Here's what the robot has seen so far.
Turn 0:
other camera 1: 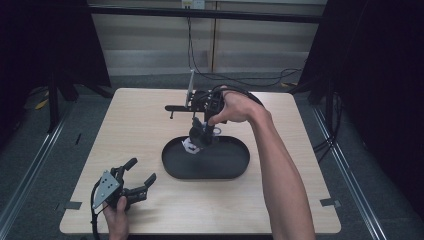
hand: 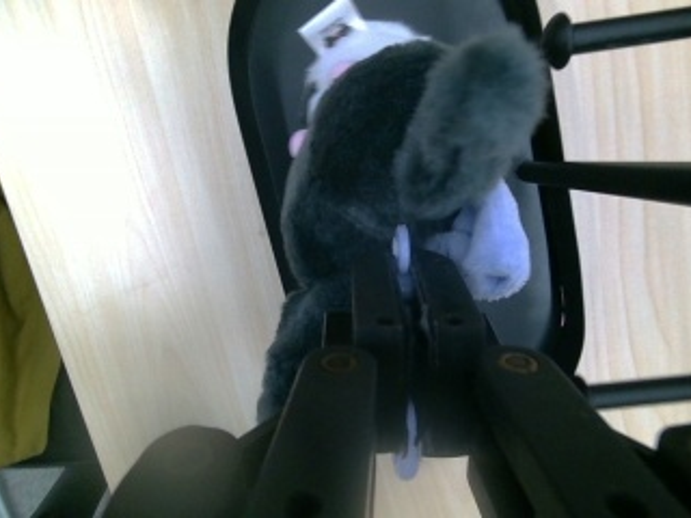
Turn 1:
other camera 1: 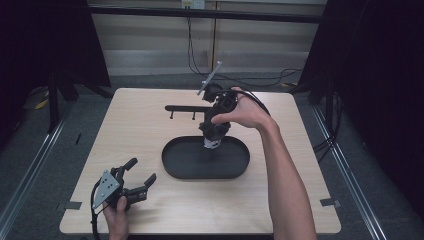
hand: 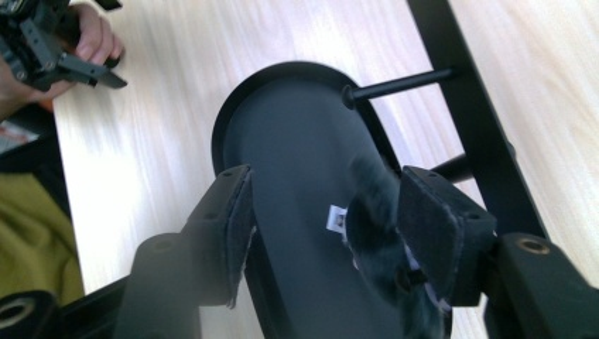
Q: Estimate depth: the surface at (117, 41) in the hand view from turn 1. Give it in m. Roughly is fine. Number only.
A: 0.32
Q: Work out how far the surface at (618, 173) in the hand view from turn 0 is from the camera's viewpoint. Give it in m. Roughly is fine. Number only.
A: 0.15
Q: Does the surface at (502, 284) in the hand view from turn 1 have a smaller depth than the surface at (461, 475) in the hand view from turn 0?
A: Yes.
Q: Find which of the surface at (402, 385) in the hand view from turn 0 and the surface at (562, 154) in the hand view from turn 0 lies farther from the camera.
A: surface at (562, 154) in the hand view from turn 0
